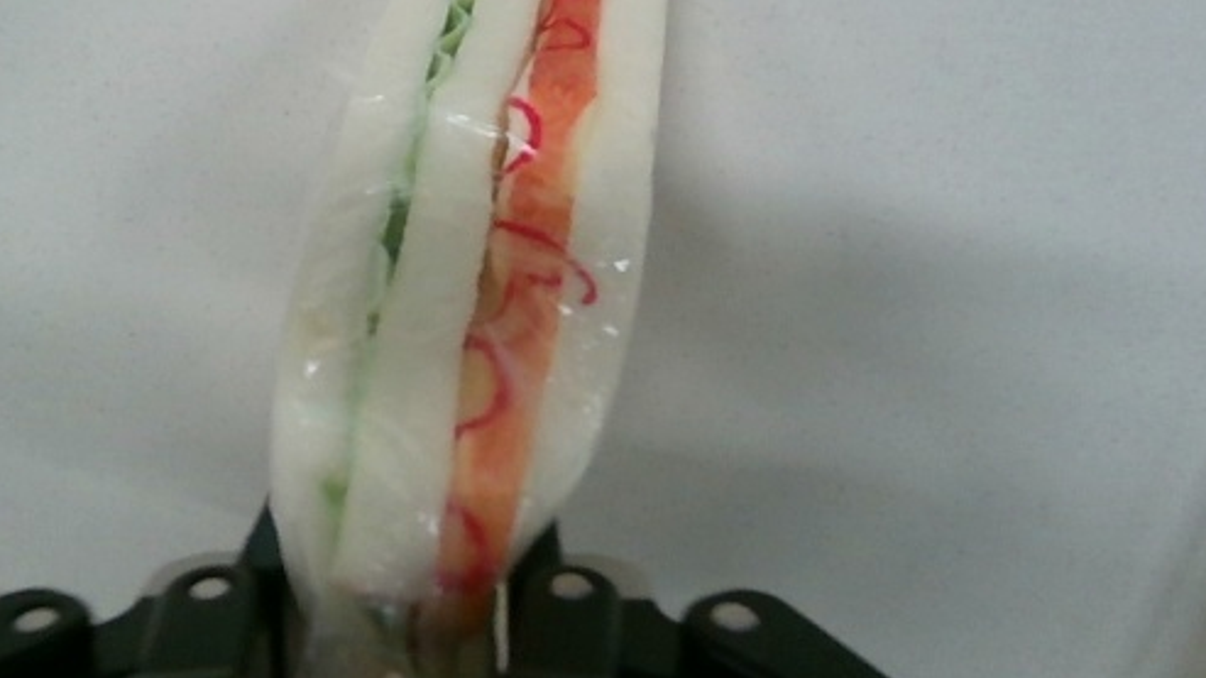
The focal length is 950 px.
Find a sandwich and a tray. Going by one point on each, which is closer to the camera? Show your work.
Sandwich: pixel (473, 253), depth ≈ 13.9 cm
Tray: pixel (23, 96), depth ≈ 21.1 cm
Depths: 13.9 < 21.1
Closer: sandwich
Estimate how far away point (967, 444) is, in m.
0.211
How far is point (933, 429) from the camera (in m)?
0.211
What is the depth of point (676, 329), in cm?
21.1
